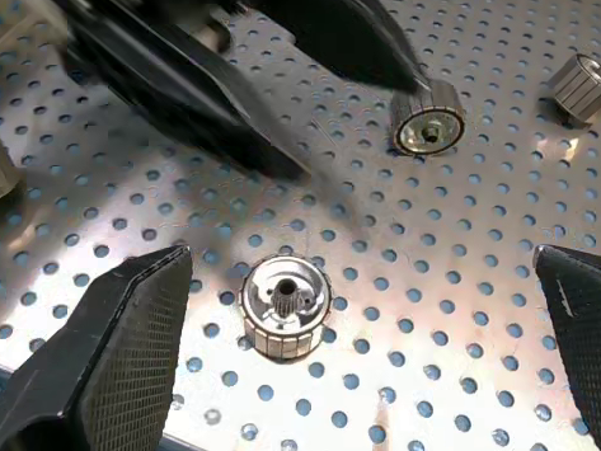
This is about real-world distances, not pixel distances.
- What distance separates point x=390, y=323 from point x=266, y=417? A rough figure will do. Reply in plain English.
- It's about 6 cm.
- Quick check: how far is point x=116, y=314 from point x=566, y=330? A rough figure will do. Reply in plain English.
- roughly 8 cm
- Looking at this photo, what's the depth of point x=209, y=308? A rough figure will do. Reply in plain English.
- 21 cm.
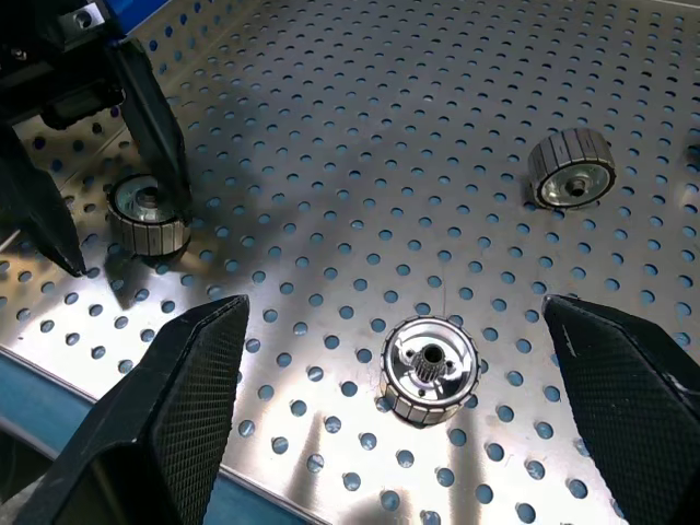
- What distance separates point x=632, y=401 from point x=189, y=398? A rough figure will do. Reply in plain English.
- It's about 7 cm.
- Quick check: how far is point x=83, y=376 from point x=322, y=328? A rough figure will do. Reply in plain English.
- roughly 11 cm
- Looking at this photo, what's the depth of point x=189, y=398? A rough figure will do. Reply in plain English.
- 7 cm.
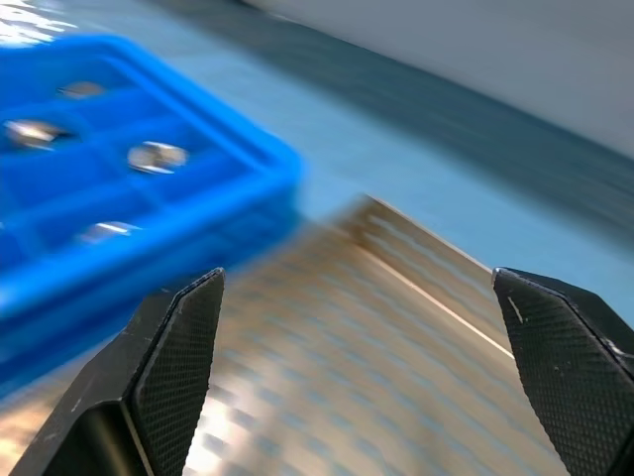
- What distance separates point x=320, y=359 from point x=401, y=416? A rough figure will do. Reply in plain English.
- It's about 5 cm.
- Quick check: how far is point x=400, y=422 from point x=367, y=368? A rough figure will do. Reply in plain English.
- roughly 3 cm
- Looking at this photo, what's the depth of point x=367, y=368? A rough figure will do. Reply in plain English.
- 19 cm.
